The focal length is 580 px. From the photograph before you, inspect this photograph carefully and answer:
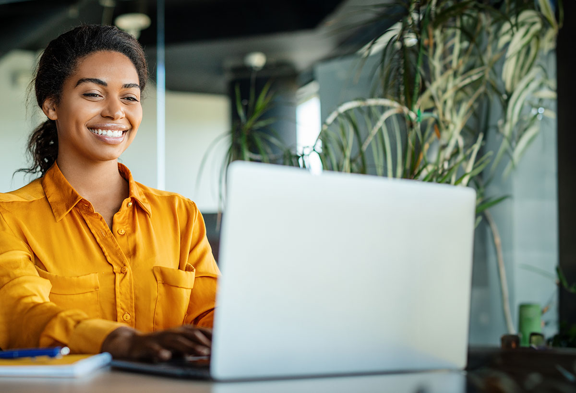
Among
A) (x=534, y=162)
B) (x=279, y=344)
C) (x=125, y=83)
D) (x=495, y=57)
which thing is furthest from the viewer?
(x=534, y=162)

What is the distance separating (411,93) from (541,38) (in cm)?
97

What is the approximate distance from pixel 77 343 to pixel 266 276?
477 mm

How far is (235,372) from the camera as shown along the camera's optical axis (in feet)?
2.44

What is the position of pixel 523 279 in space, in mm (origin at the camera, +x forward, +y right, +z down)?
(3146, 1290, 455)

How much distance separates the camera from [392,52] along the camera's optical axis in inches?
96.5

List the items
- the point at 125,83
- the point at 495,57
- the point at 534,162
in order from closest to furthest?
the point at 125,83, the point at 495,57, the point at 534,162

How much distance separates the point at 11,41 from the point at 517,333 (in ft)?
11.1

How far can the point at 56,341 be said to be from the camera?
1088mm

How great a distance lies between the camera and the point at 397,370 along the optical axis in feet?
2.77

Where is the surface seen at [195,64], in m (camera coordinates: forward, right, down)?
(5.11, -0.83, -1.17)

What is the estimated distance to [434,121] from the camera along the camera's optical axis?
2617 millimetres

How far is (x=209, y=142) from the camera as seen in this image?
480 cm

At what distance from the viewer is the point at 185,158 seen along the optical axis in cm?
461

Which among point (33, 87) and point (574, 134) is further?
point (574, 134)

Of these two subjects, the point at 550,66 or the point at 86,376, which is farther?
the point at 550,66

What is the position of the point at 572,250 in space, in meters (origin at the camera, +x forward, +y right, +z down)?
(2.67, 1.32, 0.25)

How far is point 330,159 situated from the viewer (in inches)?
94.3

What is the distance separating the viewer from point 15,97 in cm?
331

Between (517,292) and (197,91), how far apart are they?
3.04 meters

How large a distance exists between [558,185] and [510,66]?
615 mm

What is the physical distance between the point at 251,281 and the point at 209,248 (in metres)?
1.03

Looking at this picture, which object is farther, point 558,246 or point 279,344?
point 558,246
